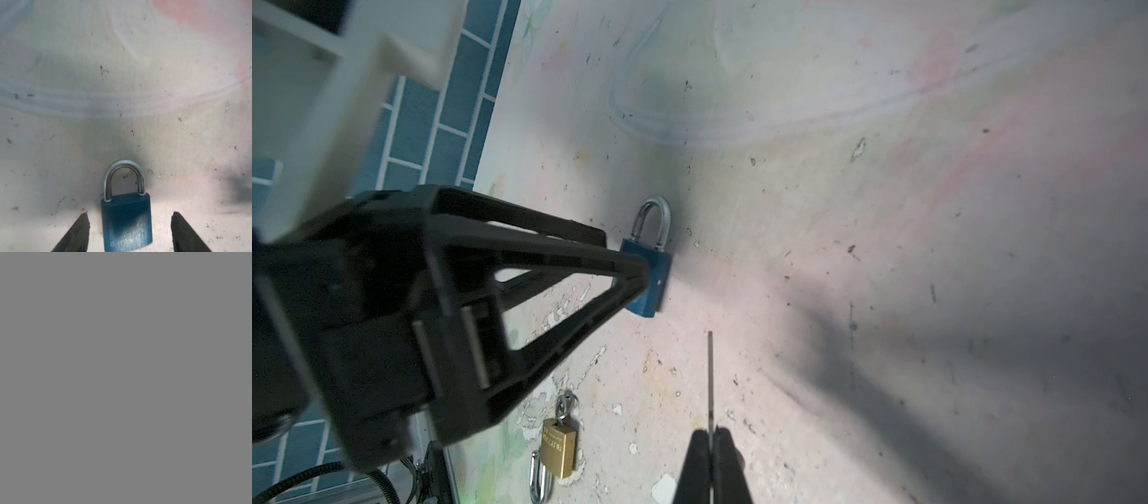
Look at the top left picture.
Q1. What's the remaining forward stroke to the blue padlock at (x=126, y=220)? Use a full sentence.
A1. Counting only the direction the gripper points, the blue padlock at (x=126, y=220) is ahead of the jaw tips by 0.006 m.

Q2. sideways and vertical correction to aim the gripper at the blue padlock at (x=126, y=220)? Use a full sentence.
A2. For the TCP to aim directly at the blue padlock at (x=126, y=220), the required in-plane correction is 0.001 m left and 0.009 m down.

